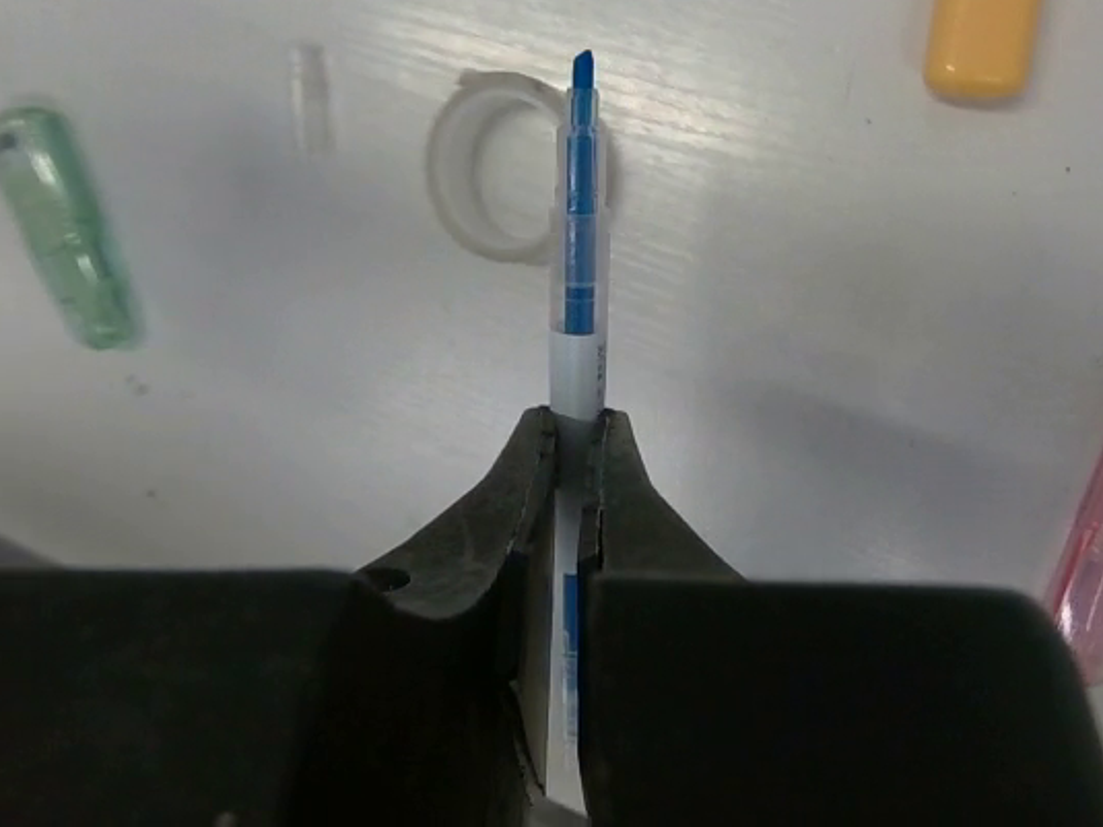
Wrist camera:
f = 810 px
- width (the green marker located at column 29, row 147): 2.6 centimeters.
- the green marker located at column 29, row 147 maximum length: 8.5 centimeters.
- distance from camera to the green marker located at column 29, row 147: 26.6 centimeters.
